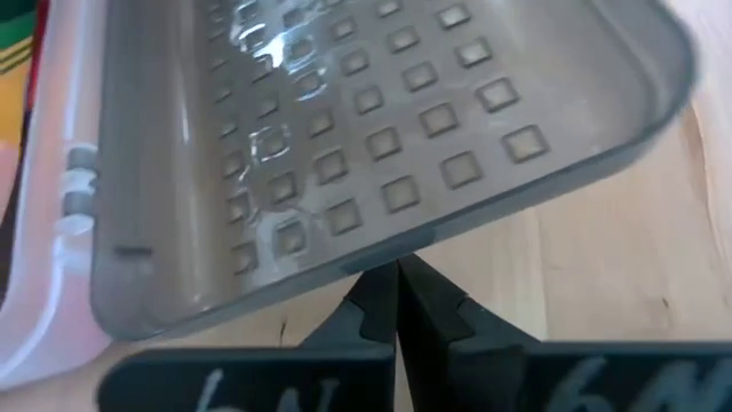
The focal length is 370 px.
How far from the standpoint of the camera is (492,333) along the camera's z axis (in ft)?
0.200

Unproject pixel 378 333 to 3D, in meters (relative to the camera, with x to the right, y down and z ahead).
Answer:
(0.002, 0.021, 0.060)

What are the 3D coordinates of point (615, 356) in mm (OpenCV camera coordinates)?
(23, 14, 34)

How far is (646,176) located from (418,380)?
3.65 inches

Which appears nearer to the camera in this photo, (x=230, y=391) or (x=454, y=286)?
(x=230, y=391)

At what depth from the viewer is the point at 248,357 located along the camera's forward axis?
0.034 metres

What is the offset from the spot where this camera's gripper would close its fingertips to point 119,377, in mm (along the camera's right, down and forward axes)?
(-34, -3, -75)

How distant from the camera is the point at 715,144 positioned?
11.1cm

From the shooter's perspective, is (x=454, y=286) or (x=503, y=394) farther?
(x=454, y=286)

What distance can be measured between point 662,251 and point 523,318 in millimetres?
44

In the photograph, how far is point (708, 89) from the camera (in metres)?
0.118

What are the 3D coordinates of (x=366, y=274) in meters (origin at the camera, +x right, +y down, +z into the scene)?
(0.000, 0.016, 0.087)

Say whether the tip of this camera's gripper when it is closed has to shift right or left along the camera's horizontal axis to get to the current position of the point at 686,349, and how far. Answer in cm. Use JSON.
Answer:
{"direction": "right", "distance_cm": 2.0}

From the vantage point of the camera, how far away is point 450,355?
0.062 m

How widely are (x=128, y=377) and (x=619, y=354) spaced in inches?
1.81

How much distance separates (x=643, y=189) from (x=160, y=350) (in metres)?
0.130

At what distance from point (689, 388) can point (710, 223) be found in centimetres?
9.6

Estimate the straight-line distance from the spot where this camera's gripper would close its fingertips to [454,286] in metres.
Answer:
0.031

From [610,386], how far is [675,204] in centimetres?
10.0

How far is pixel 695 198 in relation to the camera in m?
0.107

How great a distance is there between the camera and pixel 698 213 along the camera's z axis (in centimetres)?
10.5

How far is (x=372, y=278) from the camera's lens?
0.083 metres

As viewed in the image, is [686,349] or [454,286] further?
[454,286]

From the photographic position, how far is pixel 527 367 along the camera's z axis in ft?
0.131
